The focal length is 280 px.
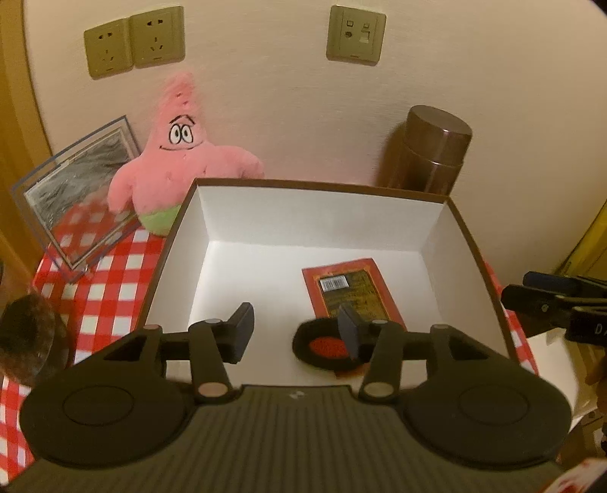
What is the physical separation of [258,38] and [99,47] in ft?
0.842

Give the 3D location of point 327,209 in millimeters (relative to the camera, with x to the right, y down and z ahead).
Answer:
(40, -41, 370)

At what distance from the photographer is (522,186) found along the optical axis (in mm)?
590

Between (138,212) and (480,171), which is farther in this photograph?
(480,171)

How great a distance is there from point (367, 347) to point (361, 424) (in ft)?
0.165

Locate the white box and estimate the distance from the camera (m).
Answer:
[265,228], 0.396 m

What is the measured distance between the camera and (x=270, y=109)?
0.418 meters

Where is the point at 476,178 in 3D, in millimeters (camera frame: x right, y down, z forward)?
(425, -146, 559)

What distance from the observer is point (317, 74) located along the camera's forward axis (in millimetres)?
383

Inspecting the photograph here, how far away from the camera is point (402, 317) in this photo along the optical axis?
34.9 centimetres

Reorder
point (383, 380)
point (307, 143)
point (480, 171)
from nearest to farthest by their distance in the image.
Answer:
point (383, 380) < point (307, 143) < point (480, 171)

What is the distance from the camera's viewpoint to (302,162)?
49.7 cm

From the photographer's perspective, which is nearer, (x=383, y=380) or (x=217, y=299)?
(x=383, y=380)

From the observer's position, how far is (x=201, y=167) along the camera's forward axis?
0.355 metres

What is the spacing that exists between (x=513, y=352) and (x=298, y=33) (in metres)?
0.476

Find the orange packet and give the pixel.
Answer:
[350,289]

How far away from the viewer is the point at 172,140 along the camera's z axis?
350mm

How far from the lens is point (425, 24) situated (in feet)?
1.050

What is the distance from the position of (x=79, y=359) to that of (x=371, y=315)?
39.5 cm
